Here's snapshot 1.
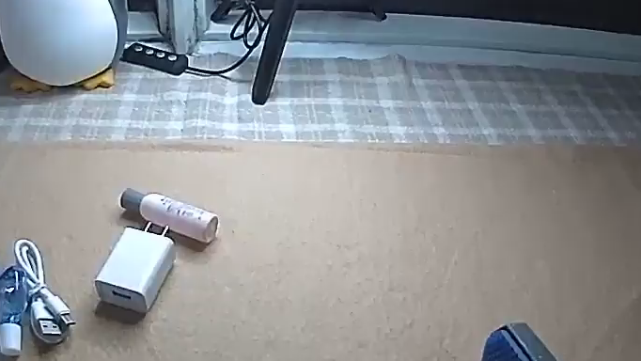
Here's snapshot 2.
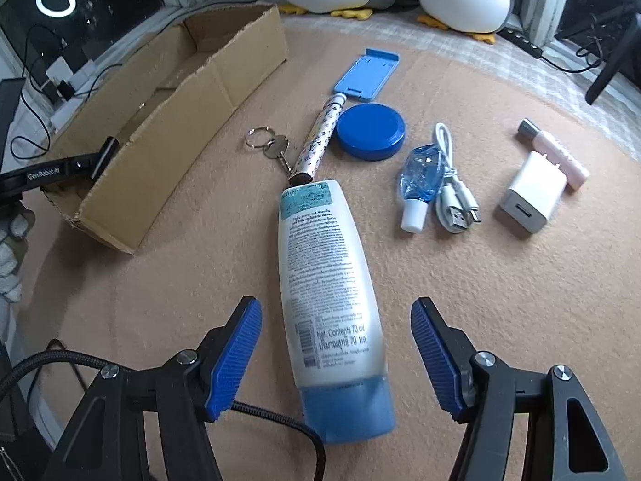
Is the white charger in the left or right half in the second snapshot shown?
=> right
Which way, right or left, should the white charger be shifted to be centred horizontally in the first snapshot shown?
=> right
